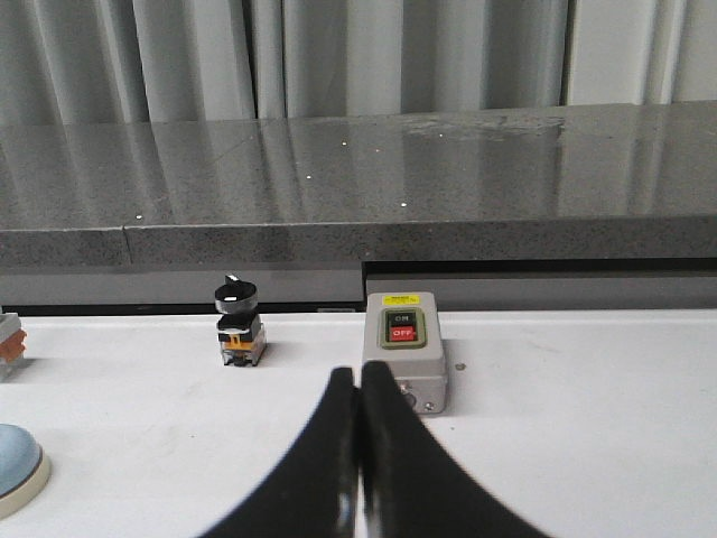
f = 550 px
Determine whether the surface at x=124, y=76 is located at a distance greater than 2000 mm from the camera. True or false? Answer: false
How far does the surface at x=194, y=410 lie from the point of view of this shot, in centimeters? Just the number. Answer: 41.7
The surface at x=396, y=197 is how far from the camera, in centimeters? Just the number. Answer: 56.5
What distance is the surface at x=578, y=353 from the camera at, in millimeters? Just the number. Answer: 457
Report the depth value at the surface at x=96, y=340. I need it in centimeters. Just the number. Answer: 51.8
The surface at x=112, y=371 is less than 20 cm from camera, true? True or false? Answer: false
